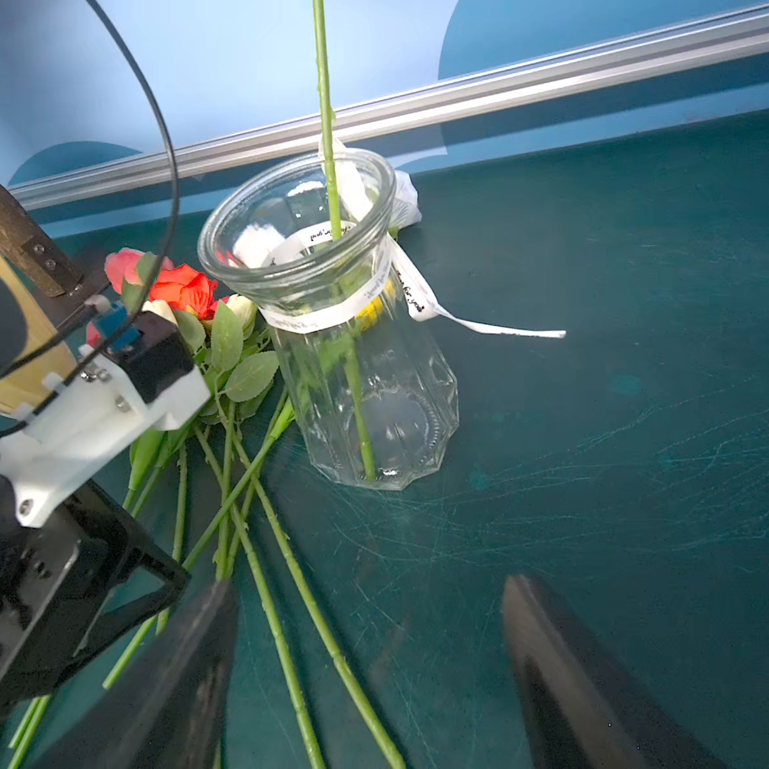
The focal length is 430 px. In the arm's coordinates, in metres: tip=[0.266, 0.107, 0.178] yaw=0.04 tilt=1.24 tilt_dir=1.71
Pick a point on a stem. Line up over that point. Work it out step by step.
Stem: pixel (354, 687)
Spot straight below the gripper: (453, 721)
Offset right in the image ≈ -0.051 m
Offset up in the image ≈ 0.014 m
Image right, in the arm's axes = (cos(yaw), sin(yaw)) = (cos(0.04), sin(0.04)) = (0.999, 0.040)
Image up, in the arm's axes = (-sin(yaw), cos(yaw)) = (-0.040, 0.999)
Move = offset right * image right + offset up * image up = -0.051 * (0.999, 0.040) + 0.014 * (-0.040, 0.999) = (-0.052, 0.012) m
New position = tip + move = (0.266, 0.107) + (-0.052, 0.012) = (0.214, 0.119) m
Distance to move = sqrt((-0.052)^2 + 0.012^2) = 0.053 m
Lined up before the move (within 0.02 m)? 0.053 >= 0.02, so no
